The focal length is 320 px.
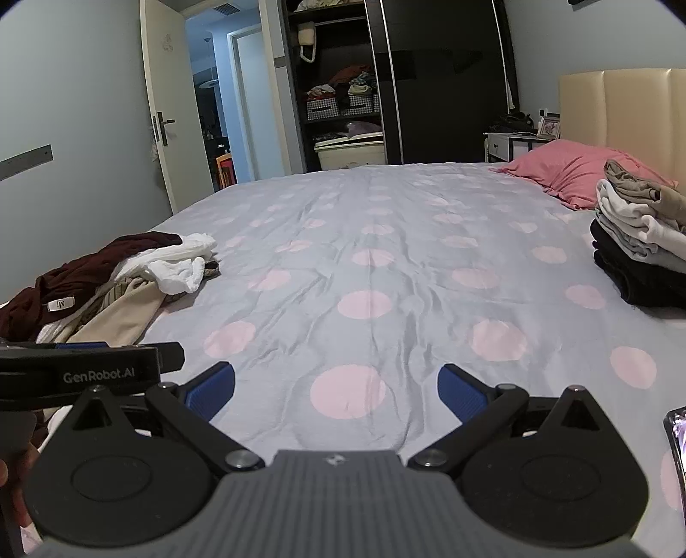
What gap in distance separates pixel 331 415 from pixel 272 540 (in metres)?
0.24

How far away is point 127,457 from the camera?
0.05 m

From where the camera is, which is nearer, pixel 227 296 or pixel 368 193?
pixel 227 296

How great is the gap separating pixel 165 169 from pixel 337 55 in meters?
1.73

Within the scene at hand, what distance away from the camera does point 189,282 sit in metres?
0.48

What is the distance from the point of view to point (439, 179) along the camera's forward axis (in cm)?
107.7

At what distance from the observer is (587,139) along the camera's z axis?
1.05 m

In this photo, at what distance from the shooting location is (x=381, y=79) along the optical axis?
2.01 m

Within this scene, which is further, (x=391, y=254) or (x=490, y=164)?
(x=490, y=164)

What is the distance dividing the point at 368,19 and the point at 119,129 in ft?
6.17

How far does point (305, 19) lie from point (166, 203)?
6.114ft

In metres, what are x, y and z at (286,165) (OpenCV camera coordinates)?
(-0.415, -0.971, 2.384)

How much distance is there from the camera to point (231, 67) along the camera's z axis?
9.241 feet

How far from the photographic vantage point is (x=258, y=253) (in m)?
0.63

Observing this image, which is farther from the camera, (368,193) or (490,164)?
(490,164)

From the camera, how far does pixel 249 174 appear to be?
11.228ft

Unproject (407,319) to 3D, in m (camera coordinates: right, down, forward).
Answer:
(0.082, 0.037, 0.380)

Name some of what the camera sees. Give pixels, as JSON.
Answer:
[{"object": "phone", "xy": [678, 456]}]
